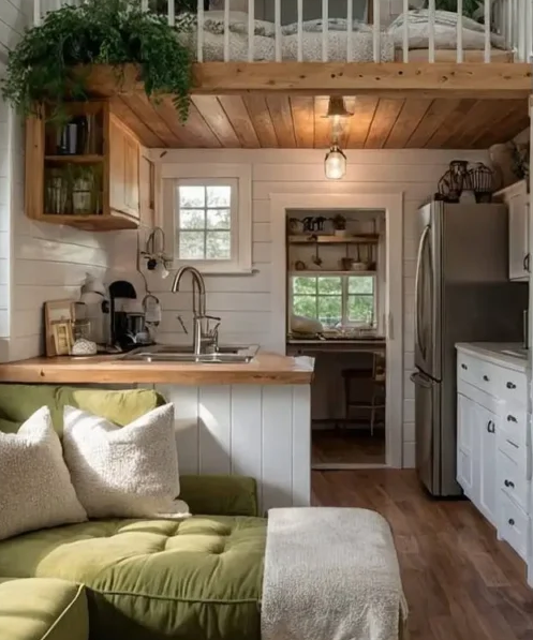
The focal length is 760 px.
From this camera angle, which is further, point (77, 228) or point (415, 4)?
point (415, 4)

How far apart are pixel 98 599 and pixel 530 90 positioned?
294 centimetres

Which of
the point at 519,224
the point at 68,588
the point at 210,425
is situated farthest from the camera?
the point at 519,224

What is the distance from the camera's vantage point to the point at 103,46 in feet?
11.1

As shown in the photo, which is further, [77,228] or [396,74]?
[77,228]

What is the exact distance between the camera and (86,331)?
4230 millimetres

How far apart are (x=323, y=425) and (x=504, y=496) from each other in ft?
11.4

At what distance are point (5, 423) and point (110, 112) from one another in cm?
168

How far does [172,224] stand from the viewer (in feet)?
17.7

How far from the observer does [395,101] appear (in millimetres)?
3941

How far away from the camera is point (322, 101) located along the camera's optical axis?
13.3ft

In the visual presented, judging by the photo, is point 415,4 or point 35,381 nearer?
point 35,381

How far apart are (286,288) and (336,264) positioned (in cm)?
190

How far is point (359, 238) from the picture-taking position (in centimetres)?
713

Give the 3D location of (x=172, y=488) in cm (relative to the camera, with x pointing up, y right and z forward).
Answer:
(-59, -33, 271)

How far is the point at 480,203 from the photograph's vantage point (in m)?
4.63

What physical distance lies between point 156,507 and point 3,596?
2.42ft

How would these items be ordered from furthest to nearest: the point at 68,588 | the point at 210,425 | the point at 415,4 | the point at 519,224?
the point at 415,4 > the point at 519,224 > the point at 210,425 > the point at 68,588

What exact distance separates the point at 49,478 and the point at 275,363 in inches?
40.7

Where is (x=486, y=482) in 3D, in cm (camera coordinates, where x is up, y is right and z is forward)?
(-87, 118, 404)

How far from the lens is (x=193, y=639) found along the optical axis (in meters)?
2.14

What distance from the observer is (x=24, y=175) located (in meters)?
3.51

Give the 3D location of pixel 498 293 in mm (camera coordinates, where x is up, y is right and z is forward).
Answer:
(164, 1418, 4587)
